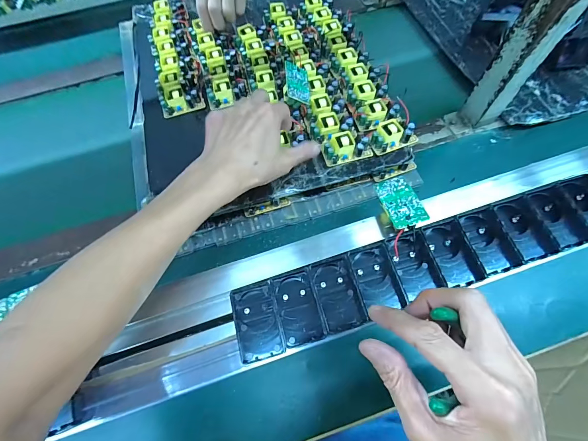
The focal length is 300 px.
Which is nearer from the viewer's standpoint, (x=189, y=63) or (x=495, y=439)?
(x=495, y=439)

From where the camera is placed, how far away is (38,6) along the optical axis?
553 mm

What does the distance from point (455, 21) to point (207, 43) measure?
45.4 centimetres

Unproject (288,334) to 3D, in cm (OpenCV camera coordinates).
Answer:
(-0.5, 11.8, 30.9)

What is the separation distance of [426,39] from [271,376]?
0.624m

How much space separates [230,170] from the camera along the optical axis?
286mm

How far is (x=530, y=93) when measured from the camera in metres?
0.475

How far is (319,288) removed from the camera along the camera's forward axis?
1.051ft

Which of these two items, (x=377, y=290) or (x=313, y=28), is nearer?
(x=377, y=290)

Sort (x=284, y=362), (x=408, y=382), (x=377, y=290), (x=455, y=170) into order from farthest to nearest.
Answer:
(x=455, y=170)
(x=284, y=362)
(x=377, y=290)
(x=408, y=382)

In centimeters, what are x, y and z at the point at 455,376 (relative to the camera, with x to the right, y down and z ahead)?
(10.0, 9.7, 18.4)

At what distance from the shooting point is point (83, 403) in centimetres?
28.5

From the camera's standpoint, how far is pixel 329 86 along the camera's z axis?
0.430 meters

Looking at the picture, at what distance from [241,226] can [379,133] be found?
22.3cm

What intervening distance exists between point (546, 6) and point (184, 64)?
0.465m

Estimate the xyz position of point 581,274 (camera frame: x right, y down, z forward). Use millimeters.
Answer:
(360, 67, 373)

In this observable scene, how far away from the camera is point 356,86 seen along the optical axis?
1.410 ft

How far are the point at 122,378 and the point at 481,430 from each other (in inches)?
12.22

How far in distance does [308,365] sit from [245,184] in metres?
0.224

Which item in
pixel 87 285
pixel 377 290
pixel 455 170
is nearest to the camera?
pixel 87 285

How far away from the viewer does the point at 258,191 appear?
38.6 cm

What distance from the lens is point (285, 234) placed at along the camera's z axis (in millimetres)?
411
